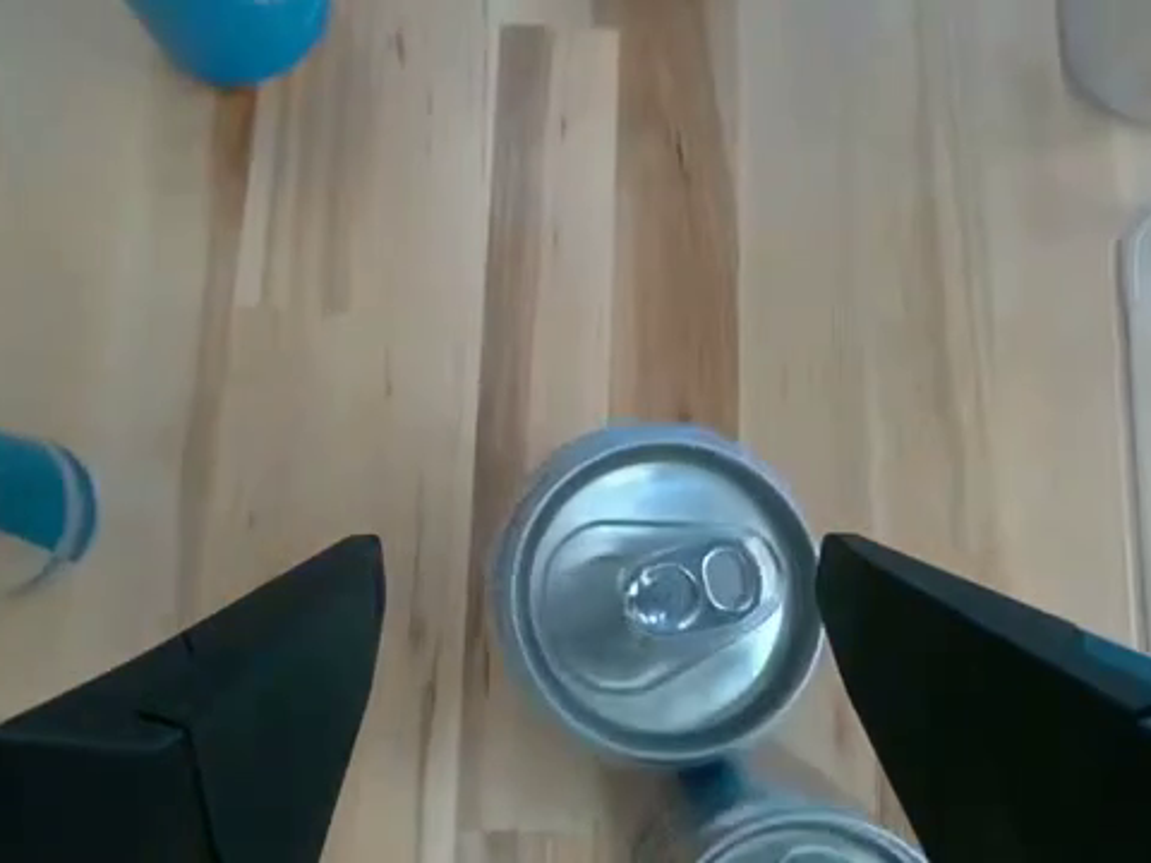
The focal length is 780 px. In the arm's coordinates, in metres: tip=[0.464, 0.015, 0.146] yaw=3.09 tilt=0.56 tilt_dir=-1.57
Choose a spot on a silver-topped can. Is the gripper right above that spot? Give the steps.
Silver-topped can: pixel (660, 593)
Where the gripper would land: (602, 571)
Offset right in the image ≈ 0.010 m
Offset up in the image ≈ -0.003 m
Image right, in the arm's axes = (cos(yaw), sin(yaw)) = (cos(3.09), sin(3.09)) = (-0.999, 0.052)
Image up, in the arm's axes = (-sin(yaw), cos(yaw)) = (-0.052, -0.999)
Move = offset right × image right + offset up × image up = 0.010 × (-0.999, 0.052) + (-0.003) × (-0.052, -0.999) = (-0.010, 0.004) m
Goal = tip + move = (0.464, 0.015) + (-0.010, 0.004) = (0.454, 0.019) m
Length of the move = √((-0.010)² + 0.004²) = 0.011 m
Lined up (within 0.02 m)? 0.011 < 0.02, so yes
